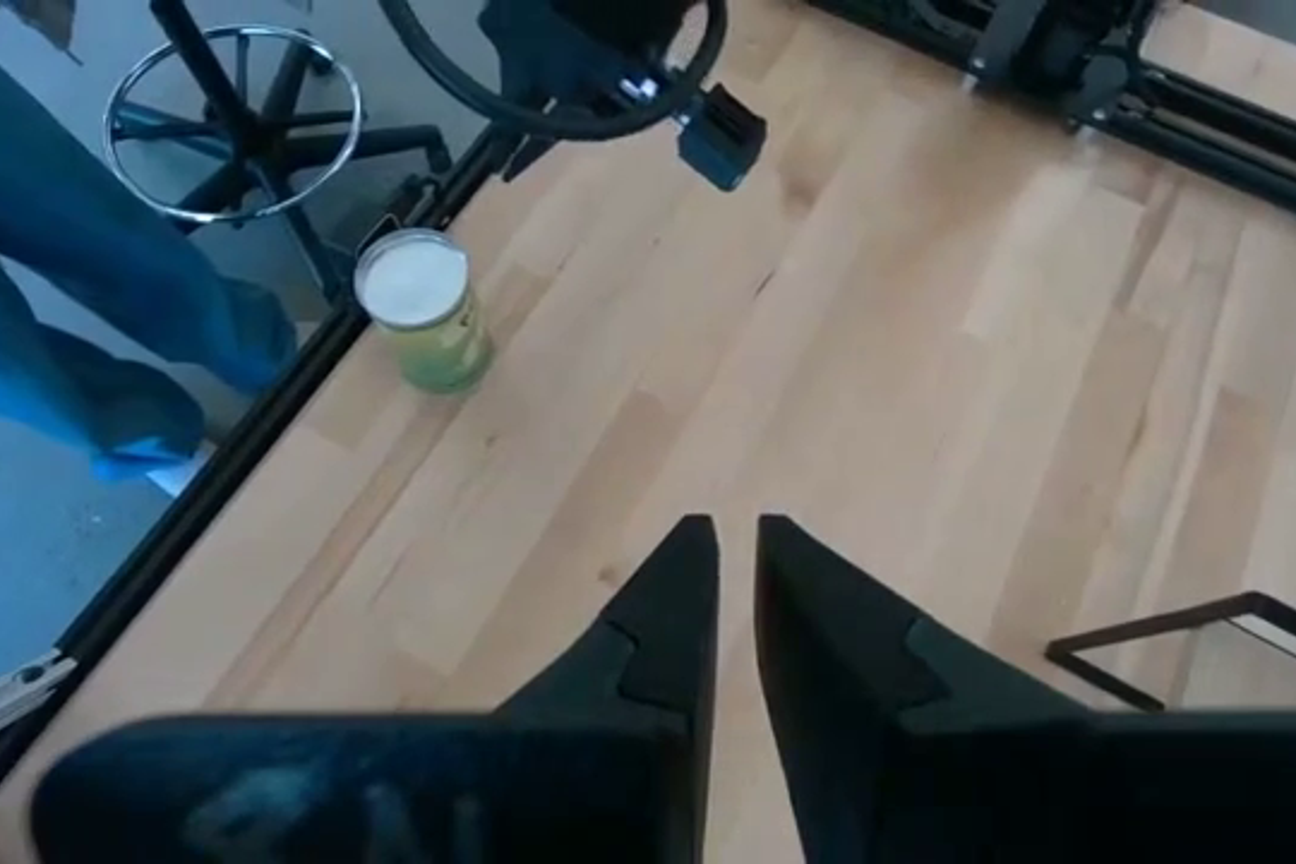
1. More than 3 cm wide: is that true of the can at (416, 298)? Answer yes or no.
yes
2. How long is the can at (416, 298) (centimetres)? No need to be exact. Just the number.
11
